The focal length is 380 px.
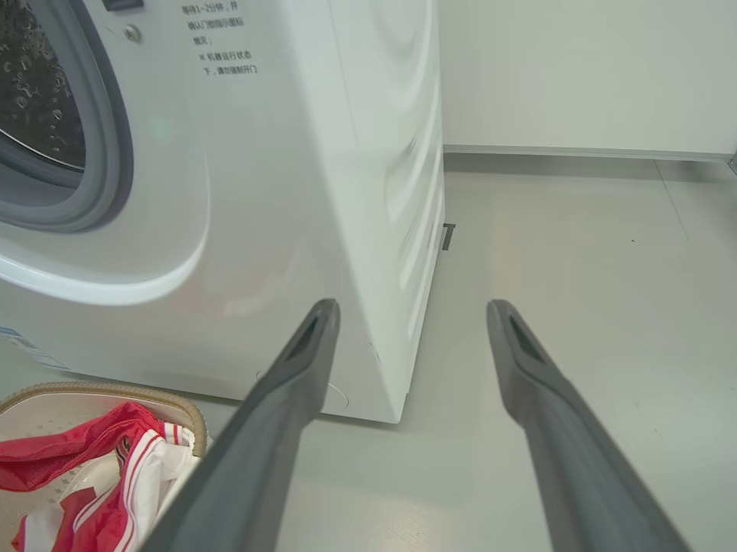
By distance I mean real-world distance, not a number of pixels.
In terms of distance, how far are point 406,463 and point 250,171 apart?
1.297ft

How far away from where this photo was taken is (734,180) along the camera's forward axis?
0.78 m

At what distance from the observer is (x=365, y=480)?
0.46m

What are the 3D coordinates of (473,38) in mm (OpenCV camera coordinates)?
(195, -452, 721)

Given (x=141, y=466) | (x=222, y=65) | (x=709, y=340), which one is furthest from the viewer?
(x=709, y=340)

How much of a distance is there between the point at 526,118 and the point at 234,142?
0.74m

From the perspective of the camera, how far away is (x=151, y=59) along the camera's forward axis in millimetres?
228

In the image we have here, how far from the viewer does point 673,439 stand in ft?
1.40

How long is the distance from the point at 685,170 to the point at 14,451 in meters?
1.27

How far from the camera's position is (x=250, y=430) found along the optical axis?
0.07 meters

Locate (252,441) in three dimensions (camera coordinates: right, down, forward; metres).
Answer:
(-0.021, 0.030, 0.067)

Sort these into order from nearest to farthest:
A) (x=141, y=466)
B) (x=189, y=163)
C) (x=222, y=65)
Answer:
(x=222, y=65)
(x=189, y=163)
(x=141, y=466)

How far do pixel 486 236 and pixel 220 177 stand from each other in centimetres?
61.4

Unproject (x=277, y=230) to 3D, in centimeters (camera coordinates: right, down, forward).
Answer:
(-6.6, -3.3, 27.3)

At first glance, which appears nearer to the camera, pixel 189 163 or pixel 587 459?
pixel 587 459

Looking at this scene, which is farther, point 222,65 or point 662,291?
point 662,291

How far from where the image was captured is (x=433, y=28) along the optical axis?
55.7cm

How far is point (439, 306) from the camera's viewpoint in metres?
0.65

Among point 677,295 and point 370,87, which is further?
point 677,295

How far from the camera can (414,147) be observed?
46.4cm

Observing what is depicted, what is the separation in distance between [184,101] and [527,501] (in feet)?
1.65

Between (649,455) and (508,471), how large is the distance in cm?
17.6

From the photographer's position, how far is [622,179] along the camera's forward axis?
835mm
